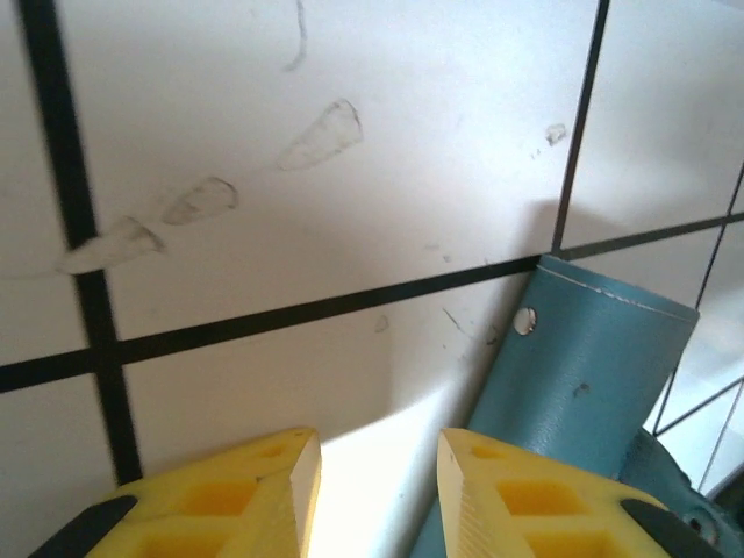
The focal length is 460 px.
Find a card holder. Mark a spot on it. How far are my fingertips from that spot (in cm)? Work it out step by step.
Where the fingertips would meet: pixel (376, 449), depth ~ 9.4 cm
Card holder: pixel (594, 373), depth ~ 9.6 cm
Forward = object depth - fingertip depth = 9.6 - 9.4 = 0.2 cm
Right of the fingertips ~ 4.6 cm
Down from the fingertips ~ -1.5 cm
Total distance = sqrt(forward**2 + right**2 + down**2) = sqrt(0.2**2 + 4.6**2 + (-1.5)**2) = 4.8 cm
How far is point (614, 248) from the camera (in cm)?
13.0
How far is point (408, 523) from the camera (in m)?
0.121
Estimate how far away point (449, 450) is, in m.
0.081
